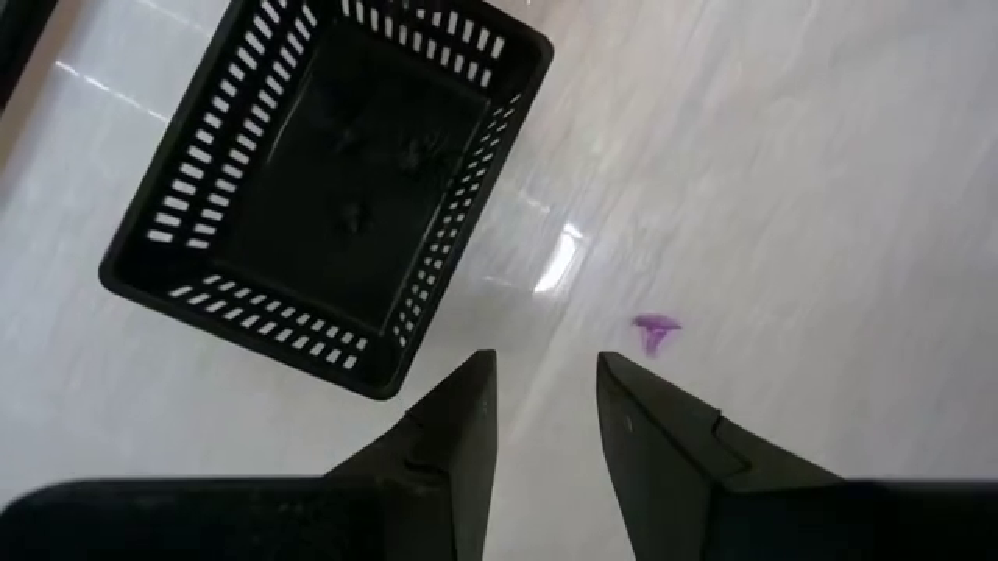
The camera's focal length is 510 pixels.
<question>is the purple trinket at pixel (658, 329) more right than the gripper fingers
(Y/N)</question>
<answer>Y</answer>
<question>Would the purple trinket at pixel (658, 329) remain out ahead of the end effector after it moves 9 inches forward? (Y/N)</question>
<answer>N</answer>
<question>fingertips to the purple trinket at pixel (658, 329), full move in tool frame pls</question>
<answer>2.8 inches right, then 2.2 inches down, then 5.7 inches forward</answer>
